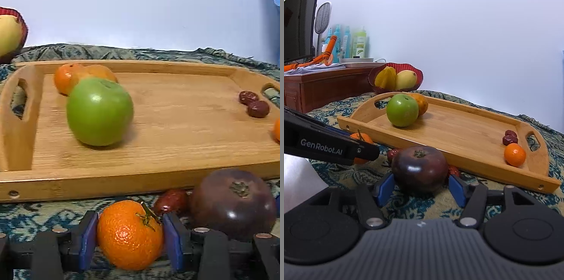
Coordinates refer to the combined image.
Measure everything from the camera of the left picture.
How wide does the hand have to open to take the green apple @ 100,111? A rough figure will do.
~2 inches
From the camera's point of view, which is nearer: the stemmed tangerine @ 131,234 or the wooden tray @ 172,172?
the stemmed tangerine
